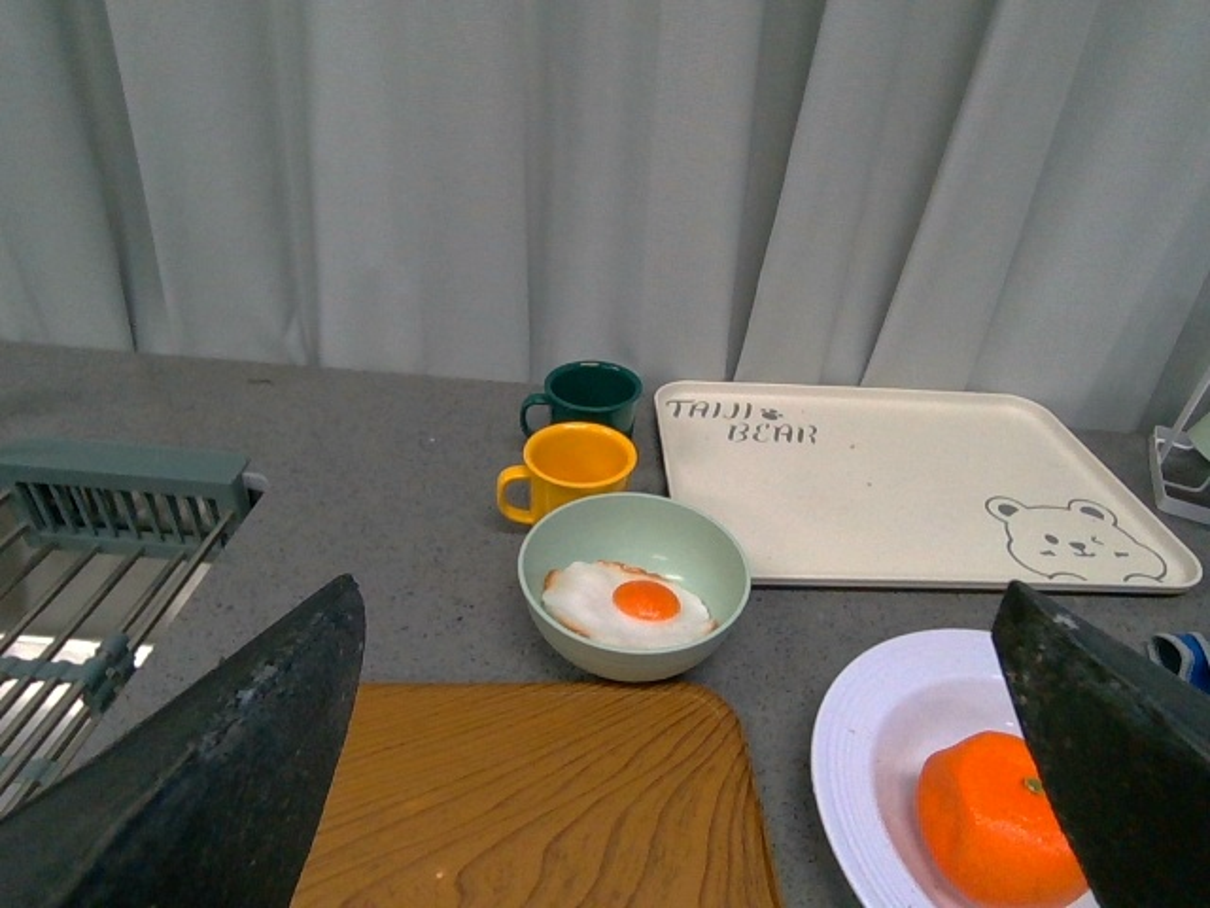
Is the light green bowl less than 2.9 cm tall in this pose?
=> nope
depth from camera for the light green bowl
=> Looks like 49.0 cm.
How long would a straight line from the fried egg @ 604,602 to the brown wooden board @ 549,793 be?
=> They're about 12.1 cm apart.
